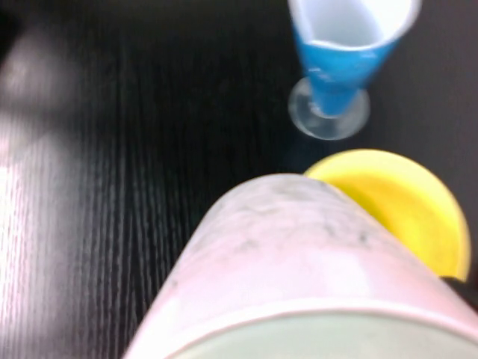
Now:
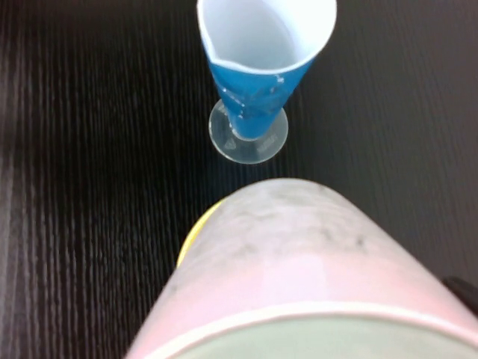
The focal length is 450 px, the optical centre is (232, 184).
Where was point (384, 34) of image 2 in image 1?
[459, 13]
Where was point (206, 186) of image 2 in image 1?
[290, 161]
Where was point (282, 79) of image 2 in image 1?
[369, 55]
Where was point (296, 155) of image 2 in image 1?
[374, 131]
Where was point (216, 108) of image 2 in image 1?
[296, 90]
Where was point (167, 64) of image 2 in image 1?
[253, 52]
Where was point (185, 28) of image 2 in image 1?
[268, 18]
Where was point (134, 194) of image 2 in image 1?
[226, 169]
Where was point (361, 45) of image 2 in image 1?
[437, 25]
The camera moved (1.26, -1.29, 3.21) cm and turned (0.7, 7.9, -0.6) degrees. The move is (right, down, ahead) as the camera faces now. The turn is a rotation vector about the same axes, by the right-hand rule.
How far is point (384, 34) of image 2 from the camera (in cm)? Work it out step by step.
Match in image 1: (459, 13)
Lens distortion: small
Without the rotation = (459, 13) rotated by (-0.7, -7.9, 0.6) degrees = (387, 31)
Parallax in x = 387 - 384 = 3 px, too small to triangulate
Depth ≈ 30.4 cm
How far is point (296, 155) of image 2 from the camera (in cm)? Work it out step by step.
Match in image 1: (374, 131)
Lens distortion: small
Without the rotation = (374, 131) rotated by (-0.7, -7.9, 0.6) degrees = (309, 139)
Parallax in y = 139 - 155 = -16 px
Pixels from centre = 139 - 184 = -45 px
Depth = (focal length × move down - pixels from centre × move ahead) / parallax = (450 × (-1.29) - (-45) × 3.21) / (-16) = (-580.5 - (-144.45)) / (-16) = -436.05 / (-16) = 27.3 cm
